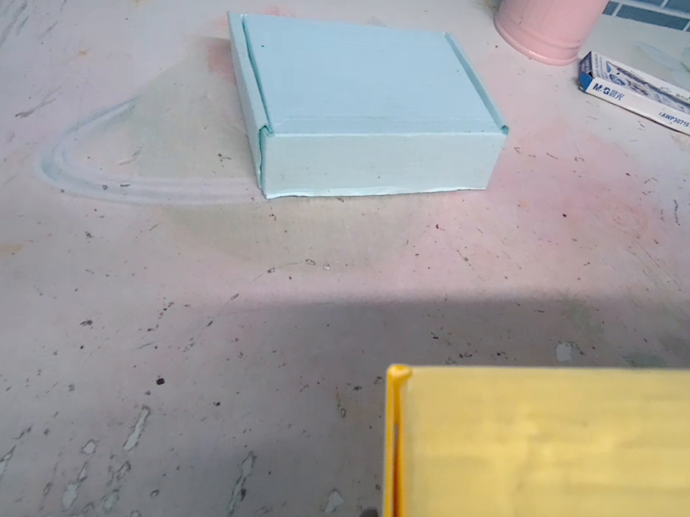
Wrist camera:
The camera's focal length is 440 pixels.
will need to grip the box at pixel 371,112, how wide is it
Measure in mm.
Answer: 159 millimetres
I'd like the distance from the camera to the box at pixel 371,112. Measure in mm.
Answer: Roughly 257 millimetres from the viewpoint.
